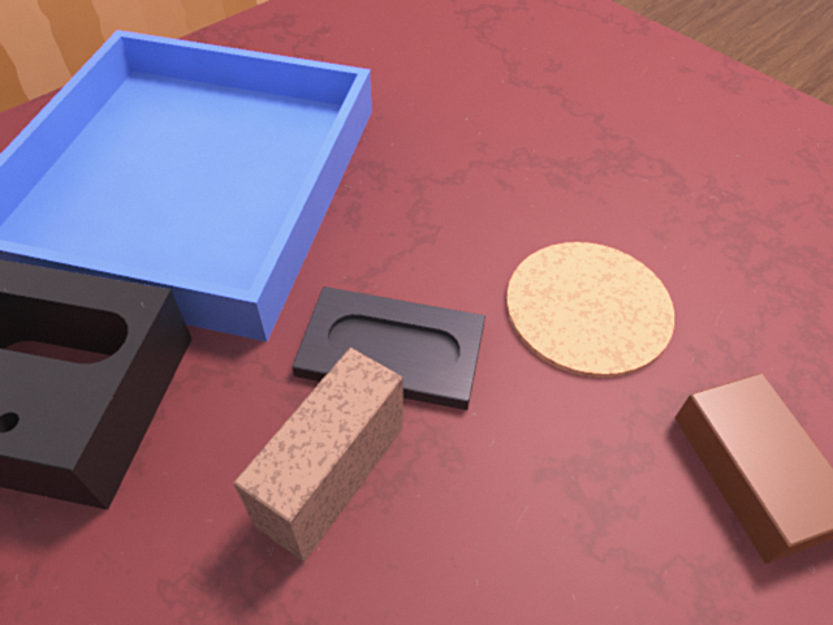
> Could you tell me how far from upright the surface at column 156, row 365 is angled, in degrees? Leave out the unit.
0
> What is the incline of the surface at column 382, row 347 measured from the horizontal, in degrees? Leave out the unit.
0
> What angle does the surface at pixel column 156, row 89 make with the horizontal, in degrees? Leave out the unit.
0
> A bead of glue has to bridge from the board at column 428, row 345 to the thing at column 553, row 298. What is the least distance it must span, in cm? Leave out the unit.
1.4
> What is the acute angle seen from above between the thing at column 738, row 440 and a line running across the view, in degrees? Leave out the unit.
72
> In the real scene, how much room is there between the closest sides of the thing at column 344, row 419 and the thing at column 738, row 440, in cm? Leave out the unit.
12.9
